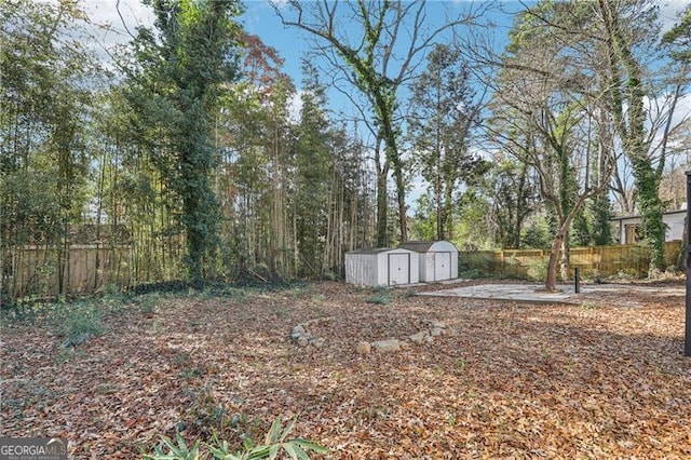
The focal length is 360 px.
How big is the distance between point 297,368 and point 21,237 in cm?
442

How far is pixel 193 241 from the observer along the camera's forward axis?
23.3 feet

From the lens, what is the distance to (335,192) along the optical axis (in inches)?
399

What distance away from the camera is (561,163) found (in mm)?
9922

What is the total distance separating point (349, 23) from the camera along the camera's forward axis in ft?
35.7

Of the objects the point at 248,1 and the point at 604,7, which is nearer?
the point at 604,7

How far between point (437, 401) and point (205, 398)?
146 centimetres

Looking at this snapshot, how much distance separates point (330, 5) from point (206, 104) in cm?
536

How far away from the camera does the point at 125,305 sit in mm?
5234

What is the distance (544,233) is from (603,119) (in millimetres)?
8141

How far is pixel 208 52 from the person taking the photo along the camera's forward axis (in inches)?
278

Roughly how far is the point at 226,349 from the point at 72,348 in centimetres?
135

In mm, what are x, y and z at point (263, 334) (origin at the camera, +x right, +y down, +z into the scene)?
(-873, 1115, 3889)

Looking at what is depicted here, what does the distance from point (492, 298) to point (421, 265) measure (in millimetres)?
3443

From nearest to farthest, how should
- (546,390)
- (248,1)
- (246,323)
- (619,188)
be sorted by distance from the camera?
(546,390) < (246,323) < (248,1) < (619,188)

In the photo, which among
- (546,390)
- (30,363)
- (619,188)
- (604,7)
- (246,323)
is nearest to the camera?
(546,390)

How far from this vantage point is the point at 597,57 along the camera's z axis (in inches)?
263

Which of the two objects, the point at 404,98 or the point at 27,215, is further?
the point at 404,98

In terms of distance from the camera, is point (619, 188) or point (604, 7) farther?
point (619, 188)

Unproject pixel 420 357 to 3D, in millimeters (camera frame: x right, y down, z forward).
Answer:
(644, 1098, 3117)

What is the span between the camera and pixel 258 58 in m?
11.3

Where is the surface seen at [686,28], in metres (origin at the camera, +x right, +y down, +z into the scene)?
(8.37, -4.95, 8.93)

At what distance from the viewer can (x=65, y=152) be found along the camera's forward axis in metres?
5.19
